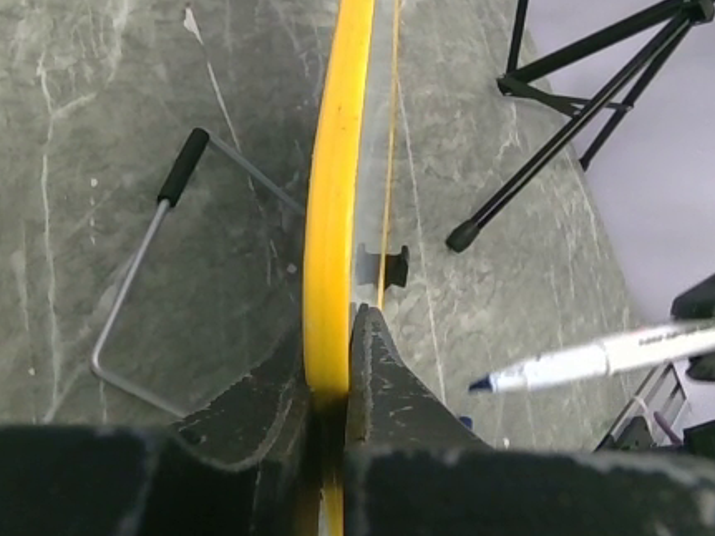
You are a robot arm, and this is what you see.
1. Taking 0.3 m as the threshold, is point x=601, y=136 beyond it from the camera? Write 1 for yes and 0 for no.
1
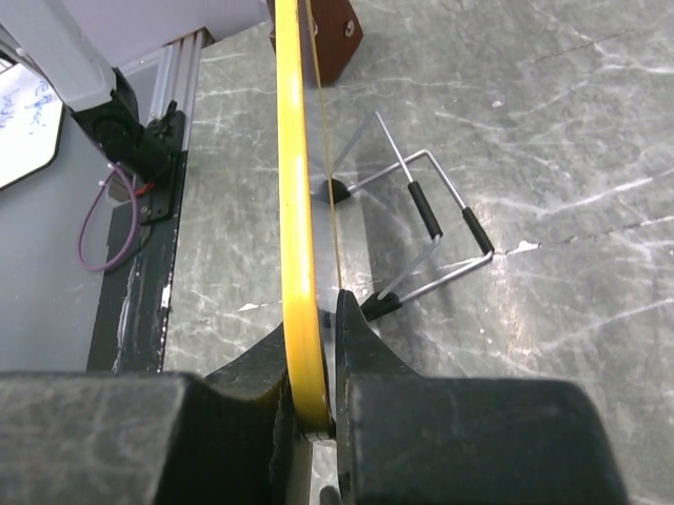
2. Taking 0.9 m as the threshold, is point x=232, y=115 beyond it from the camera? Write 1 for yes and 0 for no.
0
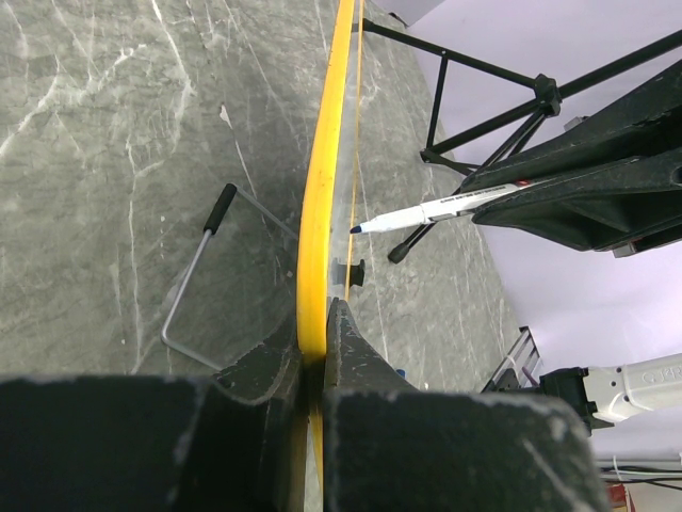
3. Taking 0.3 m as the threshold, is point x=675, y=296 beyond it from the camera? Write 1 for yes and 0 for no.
1
